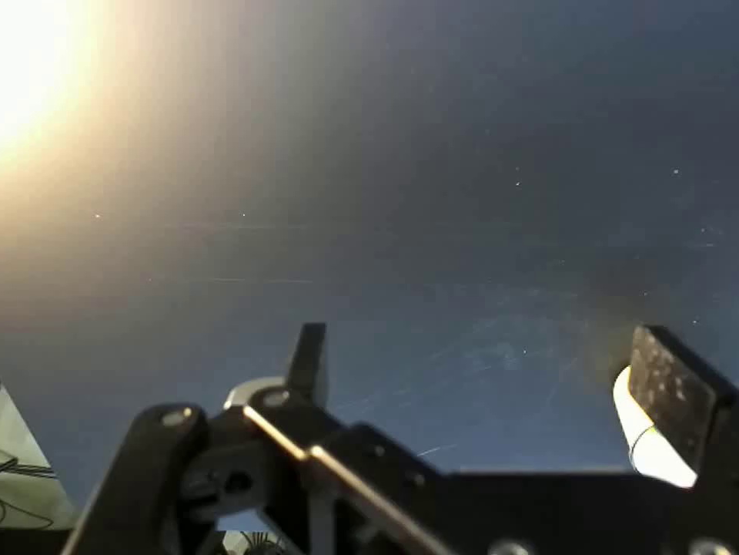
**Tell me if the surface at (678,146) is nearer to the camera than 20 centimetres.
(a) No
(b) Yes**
a

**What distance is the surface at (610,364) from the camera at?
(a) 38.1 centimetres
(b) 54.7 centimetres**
b

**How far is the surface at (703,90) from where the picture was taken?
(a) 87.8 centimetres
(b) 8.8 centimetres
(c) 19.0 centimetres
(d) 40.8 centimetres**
d

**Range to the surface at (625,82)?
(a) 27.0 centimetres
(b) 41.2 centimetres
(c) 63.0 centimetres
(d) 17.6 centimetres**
b

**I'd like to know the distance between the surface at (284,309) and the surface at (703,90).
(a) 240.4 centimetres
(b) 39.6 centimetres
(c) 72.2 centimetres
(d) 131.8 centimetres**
b

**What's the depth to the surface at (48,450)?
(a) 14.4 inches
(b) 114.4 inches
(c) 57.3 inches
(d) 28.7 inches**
d

